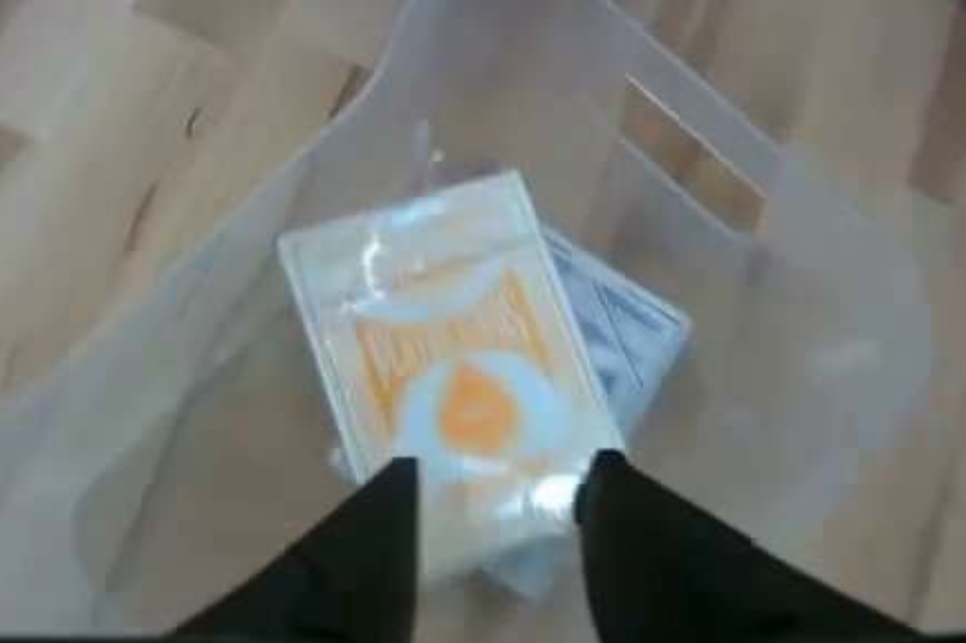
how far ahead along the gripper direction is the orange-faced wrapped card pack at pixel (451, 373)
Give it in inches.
Something like 2.6 in.
